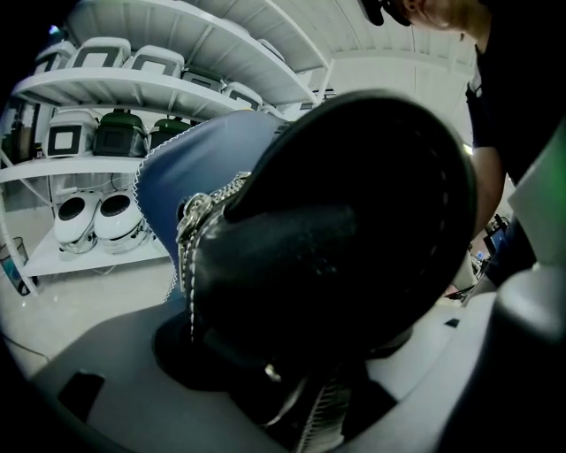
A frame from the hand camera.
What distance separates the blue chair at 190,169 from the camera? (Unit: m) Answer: 0.175 m
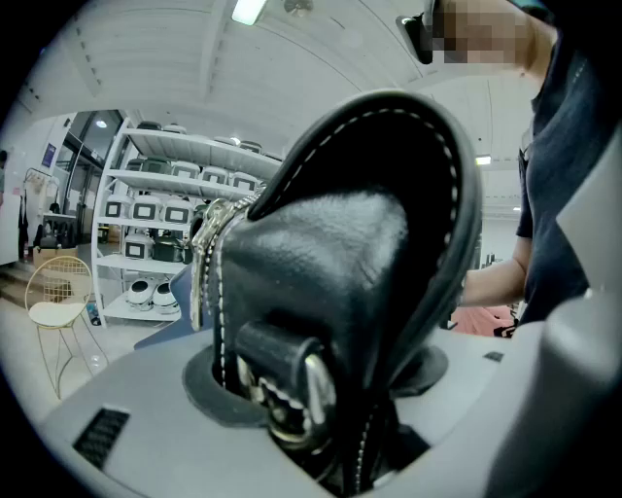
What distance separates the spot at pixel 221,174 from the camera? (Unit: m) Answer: 1.362 m
